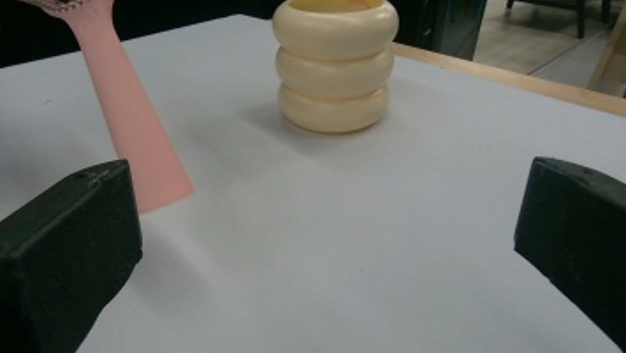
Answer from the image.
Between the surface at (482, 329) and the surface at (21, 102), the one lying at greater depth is the surface at (21, 102).
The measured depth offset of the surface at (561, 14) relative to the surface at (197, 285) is 313.6 centimeters.
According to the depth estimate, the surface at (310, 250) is 22.6 centimeters from the camera.
